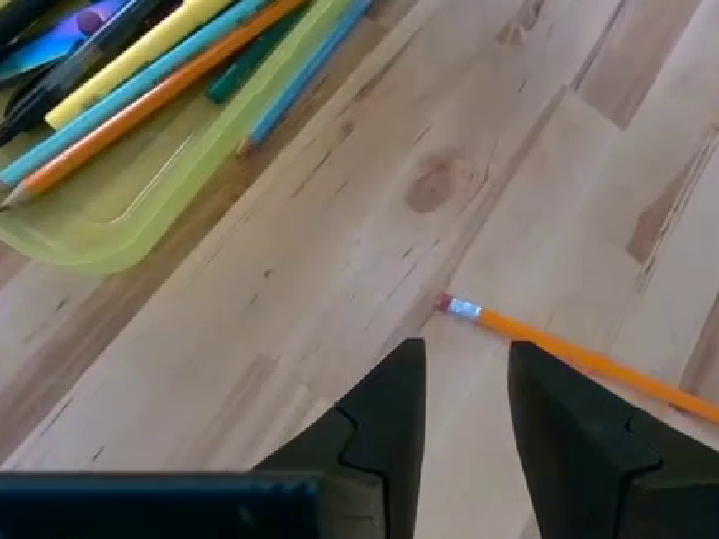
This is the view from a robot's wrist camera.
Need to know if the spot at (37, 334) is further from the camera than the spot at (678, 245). No.
